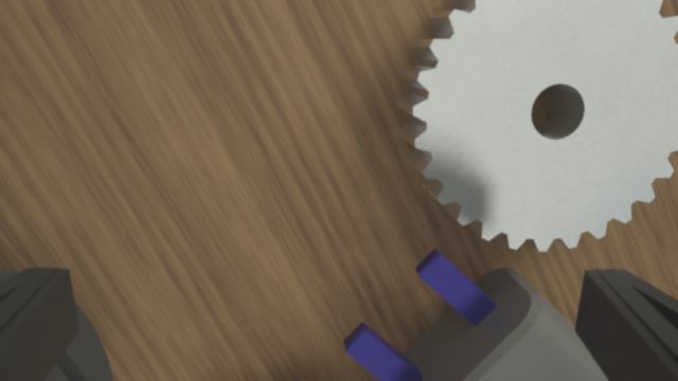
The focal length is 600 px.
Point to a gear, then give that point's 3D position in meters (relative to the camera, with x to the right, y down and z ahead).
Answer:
(583, 128), at (0.048, -0.012, 0.118)

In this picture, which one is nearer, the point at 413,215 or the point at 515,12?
the point at 515,12

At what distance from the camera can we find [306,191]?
0.130 metres

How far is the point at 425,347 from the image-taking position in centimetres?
13.5

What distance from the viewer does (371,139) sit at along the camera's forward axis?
0.129 metres

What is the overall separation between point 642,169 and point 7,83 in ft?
0.422

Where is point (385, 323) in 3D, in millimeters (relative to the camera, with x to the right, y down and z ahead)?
(11, 31, 140)

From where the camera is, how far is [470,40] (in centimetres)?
11.2

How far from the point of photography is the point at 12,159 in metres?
0.121

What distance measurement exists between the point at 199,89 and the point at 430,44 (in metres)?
0.047

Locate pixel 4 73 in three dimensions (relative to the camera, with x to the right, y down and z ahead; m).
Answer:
(-0.066, -0.023, 0.117)

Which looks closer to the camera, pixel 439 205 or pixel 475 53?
pixel 475 53

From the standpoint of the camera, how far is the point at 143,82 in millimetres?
121

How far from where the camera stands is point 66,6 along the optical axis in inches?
4.55

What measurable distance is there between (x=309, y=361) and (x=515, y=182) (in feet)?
0.206

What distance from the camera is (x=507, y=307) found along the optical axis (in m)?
0.122

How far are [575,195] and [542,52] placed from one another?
30mm
